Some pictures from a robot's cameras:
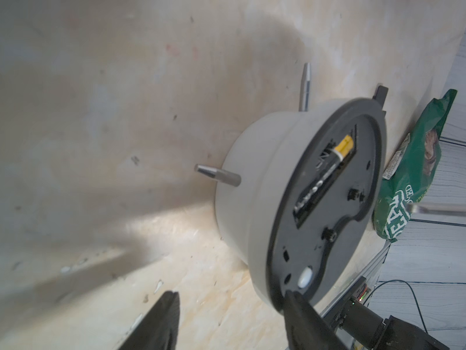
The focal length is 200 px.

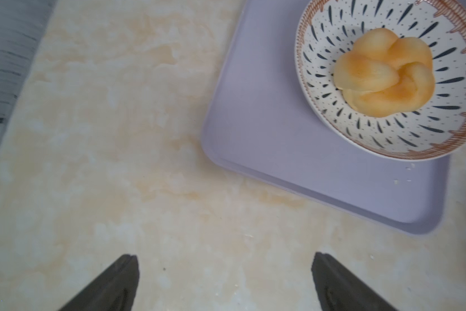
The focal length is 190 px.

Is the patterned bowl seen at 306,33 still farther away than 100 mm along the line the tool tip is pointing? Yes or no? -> Yes
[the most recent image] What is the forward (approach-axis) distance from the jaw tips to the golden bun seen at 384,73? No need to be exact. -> Approx. 123 mm
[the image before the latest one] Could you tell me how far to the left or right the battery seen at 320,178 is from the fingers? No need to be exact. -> 43 mm to the right
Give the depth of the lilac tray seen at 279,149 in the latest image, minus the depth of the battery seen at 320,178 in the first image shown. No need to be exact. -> 116 mm
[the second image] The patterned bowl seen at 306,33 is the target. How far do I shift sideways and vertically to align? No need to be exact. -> 93 mm to the right; 103 mm up
